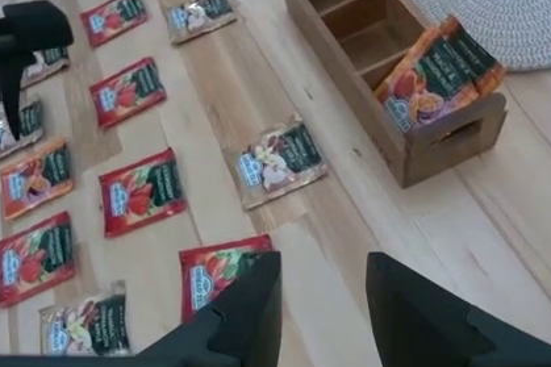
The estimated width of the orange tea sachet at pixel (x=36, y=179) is 7.6 cm.
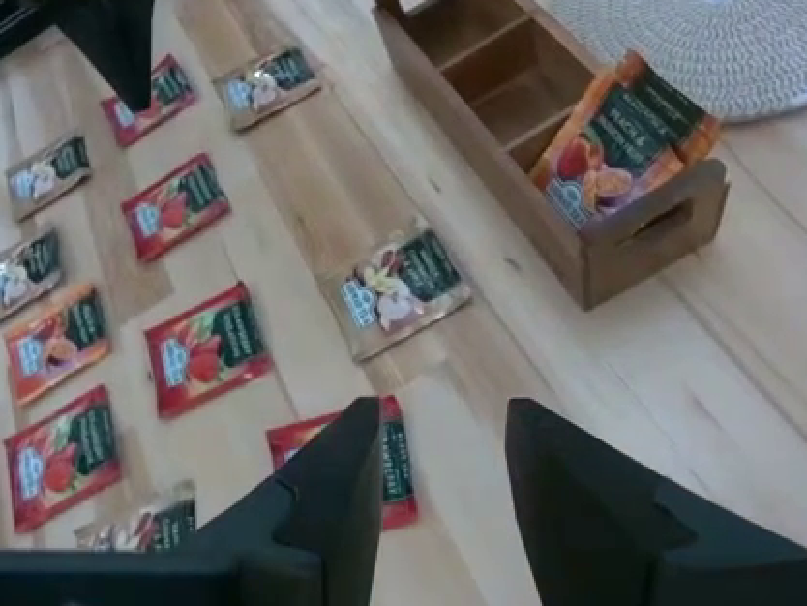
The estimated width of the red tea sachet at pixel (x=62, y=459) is 7.2 cm.
